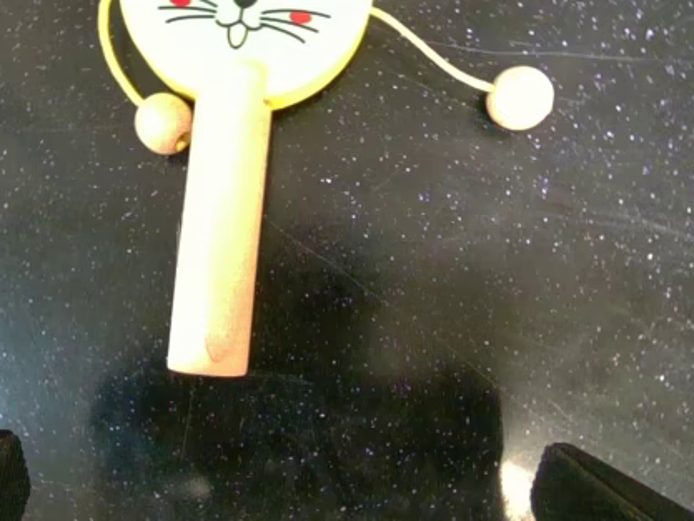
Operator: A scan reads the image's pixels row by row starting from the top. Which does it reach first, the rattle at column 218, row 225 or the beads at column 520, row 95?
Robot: the beads
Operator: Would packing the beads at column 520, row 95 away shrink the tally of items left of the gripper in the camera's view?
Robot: no
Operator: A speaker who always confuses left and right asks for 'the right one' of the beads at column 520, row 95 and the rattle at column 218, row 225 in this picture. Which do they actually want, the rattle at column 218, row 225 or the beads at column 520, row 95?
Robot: the rattle
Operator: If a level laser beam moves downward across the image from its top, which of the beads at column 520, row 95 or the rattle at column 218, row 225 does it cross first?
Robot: the beads
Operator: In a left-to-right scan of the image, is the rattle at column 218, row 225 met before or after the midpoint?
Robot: before
